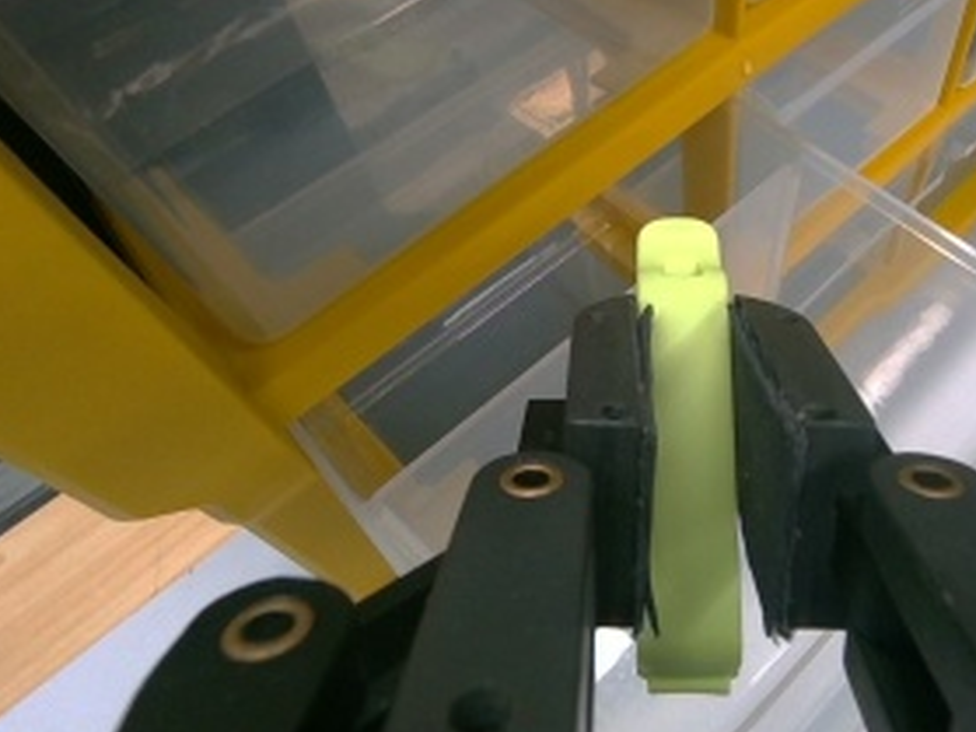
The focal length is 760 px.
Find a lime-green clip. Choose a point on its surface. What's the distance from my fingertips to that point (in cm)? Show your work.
Where the fingertips would meet: pixel (671, 369), depth ≈ 11.4 cm
Lime-green clip: pixel (683, 656), depth ≈ 7.9 cm
Ahead = object depth - fingertip depth = 7.9 - 11.4 = -3.5 cm
Right of the fingertips ≈ -0.1 cm
Down from the fingertips ≈ 2.8 cm
Total distance = √(ahead² + right² + down²) = √((-3.5)² + (-0.1)² + 2.8²) = 4.5 cm
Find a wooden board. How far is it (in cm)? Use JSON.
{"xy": [19, 607], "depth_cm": 35.0}
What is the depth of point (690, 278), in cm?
9.6
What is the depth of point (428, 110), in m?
0.12
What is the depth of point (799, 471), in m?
0.07
